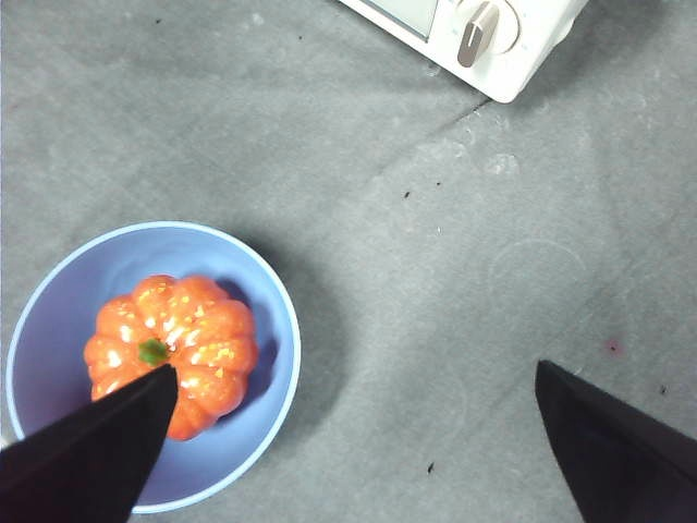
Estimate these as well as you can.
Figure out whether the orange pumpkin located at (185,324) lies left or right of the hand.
Left.

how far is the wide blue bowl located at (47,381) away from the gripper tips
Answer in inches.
Roughly 7.7 inches.

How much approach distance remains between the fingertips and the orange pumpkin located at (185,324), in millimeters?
Roughly 105 millimeters.

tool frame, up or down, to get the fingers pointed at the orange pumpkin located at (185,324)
Down.

